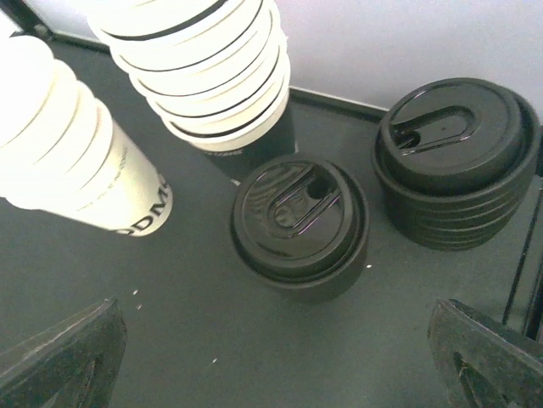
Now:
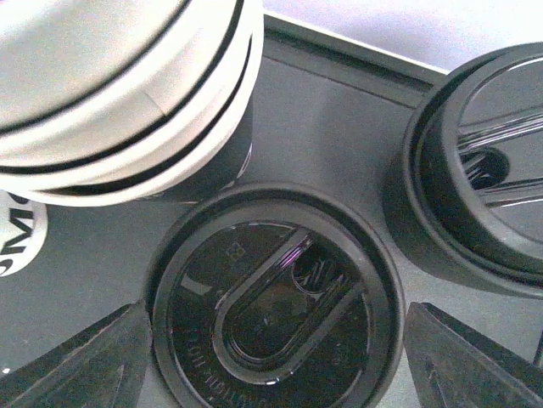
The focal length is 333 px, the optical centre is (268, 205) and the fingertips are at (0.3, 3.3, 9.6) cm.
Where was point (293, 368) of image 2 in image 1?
[304, 228]
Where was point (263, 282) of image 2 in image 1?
[291, 192]
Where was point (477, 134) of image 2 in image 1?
[402, 124]
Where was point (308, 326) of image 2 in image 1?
[313, 212]
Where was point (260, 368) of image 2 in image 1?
[288, 229]
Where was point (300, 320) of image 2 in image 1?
[309, 210]
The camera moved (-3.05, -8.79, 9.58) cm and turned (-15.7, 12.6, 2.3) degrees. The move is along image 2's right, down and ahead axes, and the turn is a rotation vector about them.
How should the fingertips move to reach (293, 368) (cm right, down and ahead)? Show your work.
In image 1: (304, 228)
Lens distortion: small
With the camera's turn undone = (304, 228) rotated by (15.7, -12.6, -2.3) degrees = (229, 135)
Disparity in y = 135 - 368 = -233 px
Pixels from centre = 135 - 205 = -70 px
Depth = (focal length * move down - pixels from centre * move ahead) / disparity = (333 * (-8.79) - (-70) * 9.58) / (-233) = (-2927.07 - (-670.6)) / (-233) = -2256.47 / (-233) = 9.7 cm
Right of the camera = (x - centre x) * depth / focal length = (293 - 268) * 9.7 / 333 = 0.7 cm
Down from the camera = (y - centre y) * depth / focal length = (368 - 205) * 9.7 / 333 = 4.7 cm
From the fingertips = (right, down, depth) - fingertips = (0.7, 4.7, 9.7) - (0.3, 3.3, 9.6) = (0.4, 1.4, 0.1) cm
Would the fingertips close on that exact spot? maybe
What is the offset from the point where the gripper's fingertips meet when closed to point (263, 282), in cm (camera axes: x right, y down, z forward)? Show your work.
In image 1: (291, 192)
Lens distortion: small
With the camera's turn undone = (291, 192) rotated by (15.7, -12.6, -2.3) degrees = (214, 97)
Disparity in y = 97 - 282 = -185 px
Pixels from centre = 97 - 205 = -108 px
Depth = (focal length * move down - pixels from centre * move ahead) / disparity = (333 * (-8.79) - (-108) * 9.58) / (-185) = (-2927.07 - (-1034.64)) / (-185) = -1892.43 / (-185) = 10.2 cm
Right of the camera = (x - centre x) * depth / focal length = (263 - 268) * 10.2 / 333 = -0.2 cm
Down from the camera = (y - centre y) * depth / focal length = (282 - 205) * 10.2 / 333 = 2.4 cm
From the fingertips = (right, down, depth) - fingertips = (-0.2, 2.4, 10.2) - (0.3, 3.3, 9.6) = (-0.5, -0.9, 0.6) cm
Would the fingertips close on that exact spot? maybe
